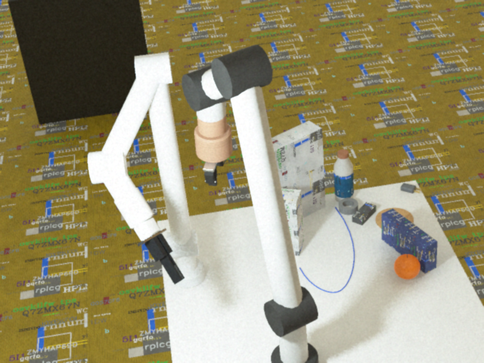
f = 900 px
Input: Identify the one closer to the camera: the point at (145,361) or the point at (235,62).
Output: The point at (235,62)
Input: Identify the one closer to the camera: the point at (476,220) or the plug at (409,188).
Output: The plug at (409,188)
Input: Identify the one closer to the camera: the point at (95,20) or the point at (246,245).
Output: The point at (246,245)
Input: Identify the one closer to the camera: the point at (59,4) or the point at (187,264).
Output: The point at (187,264)
